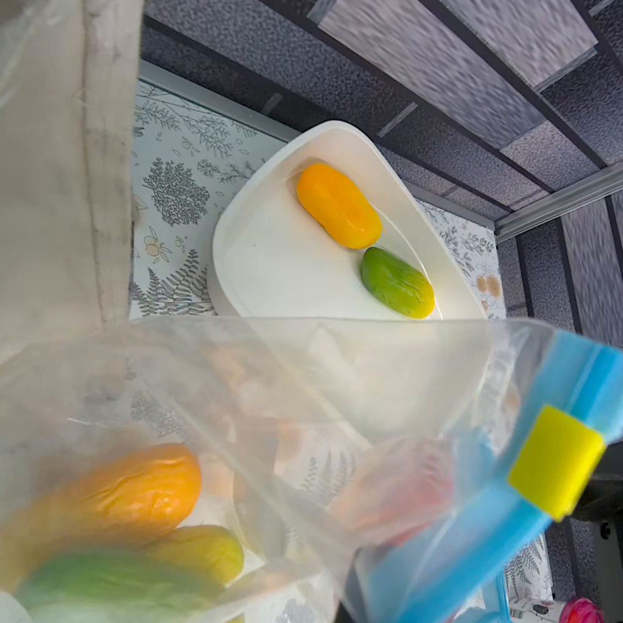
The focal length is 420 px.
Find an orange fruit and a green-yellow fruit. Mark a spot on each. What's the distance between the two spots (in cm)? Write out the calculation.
Orange fruit: pixel (338, 206), depth ≈ 48.0 cm
Green-yellow fruit: pixel (397, 284), depth ≈ 52.7 cm
Difference in the image plane ≈ 10.5 cm
Depth difference = 52.7 - 48.0 = 4.7 cm
Total distance = √(difference in the image plane² + depth difference²) = √(10.5² + 4.7²) = 11.5 cm
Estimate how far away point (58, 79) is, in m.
0.12
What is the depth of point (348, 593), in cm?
7.7
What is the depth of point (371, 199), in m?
0.53
